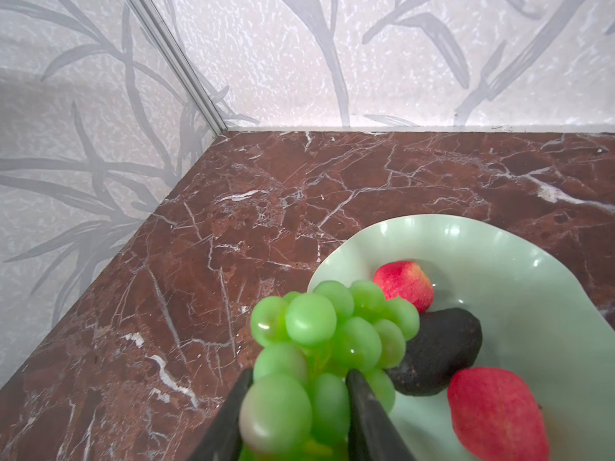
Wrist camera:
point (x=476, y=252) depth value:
9.7 in
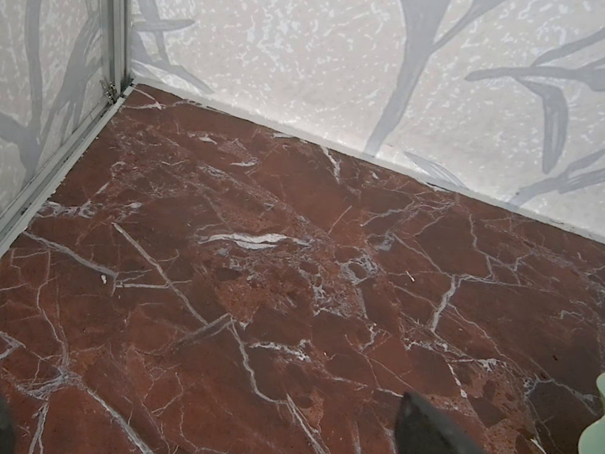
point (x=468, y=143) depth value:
23.8 in
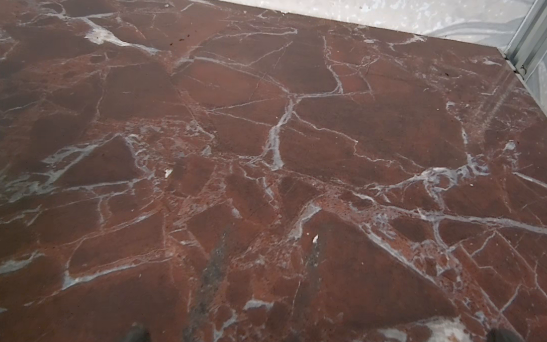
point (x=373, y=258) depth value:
7.9 in
